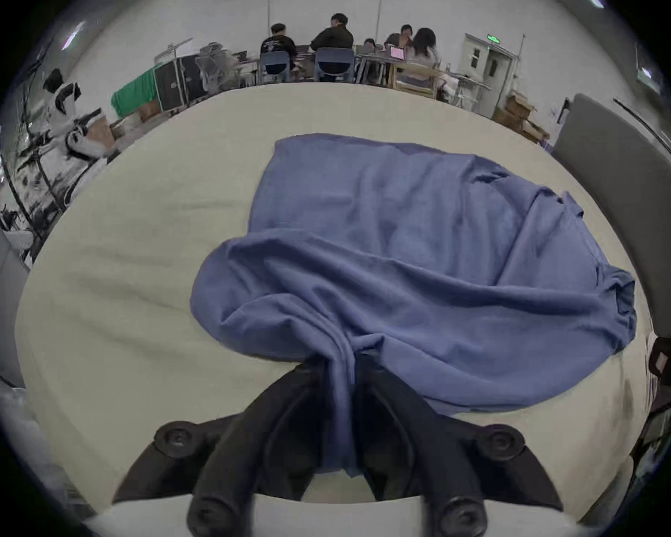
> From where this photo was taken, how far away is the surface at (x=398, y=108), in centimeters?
49.2 cm
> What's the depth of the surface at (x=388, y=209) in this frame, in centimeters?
21.6 cm
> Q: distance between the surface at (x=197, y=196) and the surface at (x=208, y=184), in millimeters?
24 mm
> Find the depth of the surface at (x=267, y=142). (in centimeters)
28.5 cm
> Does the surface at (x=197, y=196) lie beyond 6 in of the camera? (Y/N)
Y
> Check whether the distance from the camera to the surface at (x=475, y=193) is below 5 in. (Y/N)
N
